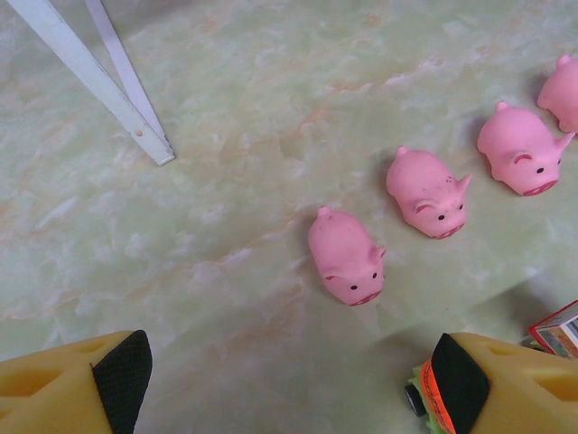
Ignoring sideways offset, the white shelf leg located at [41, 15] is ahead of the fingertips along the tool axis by 81 mm.
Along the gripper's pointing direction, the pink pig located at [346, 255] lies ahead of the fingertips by 67 mm.
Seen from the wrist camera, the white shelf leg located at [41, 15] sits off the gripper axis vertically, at 74 mm up.
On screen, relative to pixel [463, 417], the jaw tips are higher.
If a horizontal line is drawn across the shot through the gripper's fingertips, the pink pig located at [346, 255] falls above it.
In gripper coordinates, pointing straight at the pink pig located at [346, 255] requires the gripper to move down.
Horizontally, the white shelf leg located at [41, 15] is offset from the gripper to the left.
